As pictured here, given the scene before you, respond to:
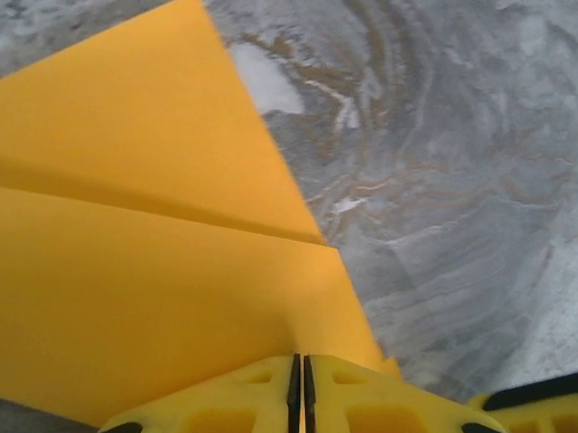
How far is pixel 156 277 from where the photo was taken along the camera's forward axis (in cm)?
8.1

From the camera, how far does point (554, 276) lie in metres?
0.188

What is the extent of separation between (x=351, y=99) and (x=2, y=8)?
0.246ft

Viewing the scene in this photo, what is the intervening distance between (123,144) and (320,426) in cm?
5.5

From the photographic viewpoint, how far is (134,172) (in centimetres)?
7.8

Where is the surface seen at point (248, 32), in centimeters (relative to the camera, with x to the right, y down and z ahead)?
(-0.9, -3.9, 9.5)

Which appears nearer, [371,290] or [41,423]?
[41,423]

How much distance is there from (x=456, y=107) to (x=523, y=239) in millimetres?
64

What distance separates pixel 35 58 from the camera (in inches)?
2.82

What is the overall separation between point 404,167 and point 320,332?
5.3cm

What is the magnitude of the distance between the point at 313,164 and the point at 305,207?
0.035 ft

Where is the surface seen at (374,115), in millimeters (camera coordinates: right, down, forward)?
(23, -27, 119)

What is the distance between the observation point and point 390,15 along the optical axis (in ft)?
0.398

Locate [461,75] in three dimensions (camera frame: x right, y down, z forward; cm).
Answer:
(5.6, -4.6, 14.2)

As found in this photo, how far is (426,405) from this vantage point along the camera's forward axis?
0.223 feet

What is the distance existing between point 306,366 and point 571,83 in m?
0.183

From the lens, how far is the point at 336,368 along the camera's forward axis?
3.21 inches

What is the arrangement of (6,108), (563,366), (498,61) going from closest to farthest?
(6,108), (498,61), (563,366)

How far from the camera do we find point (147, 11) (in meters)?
0.082

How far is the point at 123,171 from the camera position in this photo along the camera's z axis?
0.077m

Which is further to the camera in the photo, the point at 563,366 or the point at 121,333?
the point at 563,366

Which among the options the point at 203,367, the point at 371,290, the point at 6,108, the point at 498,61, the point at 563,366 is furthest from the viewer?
the point at 563,366
